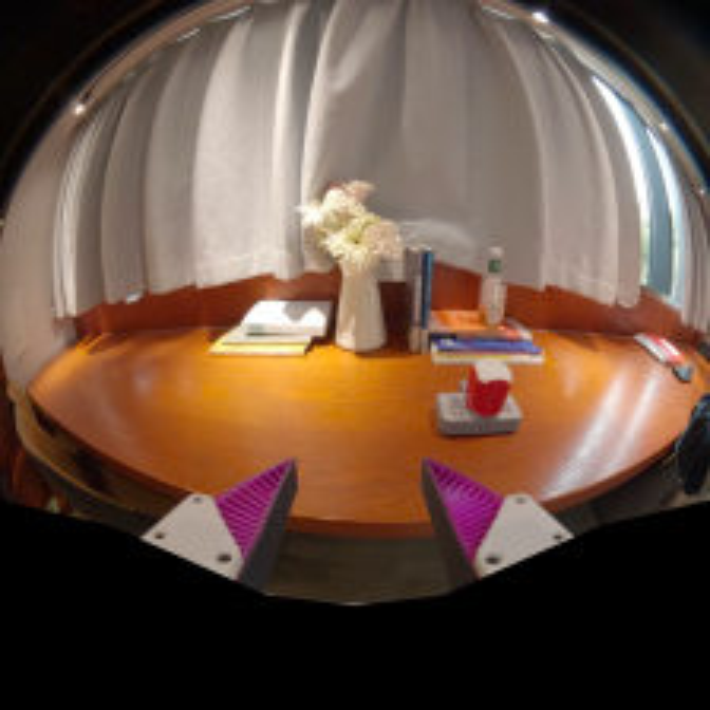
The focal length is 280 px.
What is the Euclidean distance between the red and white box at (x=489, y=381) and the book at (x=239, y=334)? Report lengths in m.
I'd say 0.632 m.

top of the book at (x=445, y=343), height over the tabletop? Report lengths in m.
Its top is 0.028 m up.

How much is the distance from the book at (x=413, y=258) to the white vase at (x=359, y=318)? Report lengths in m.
~0.184 m

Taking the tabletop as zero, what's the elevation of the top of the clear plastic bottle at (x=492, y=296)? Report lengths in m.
Its top is 0.239 m up.

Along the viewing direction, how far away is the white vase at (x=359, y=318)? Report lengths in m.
It's about 0.636 m away.

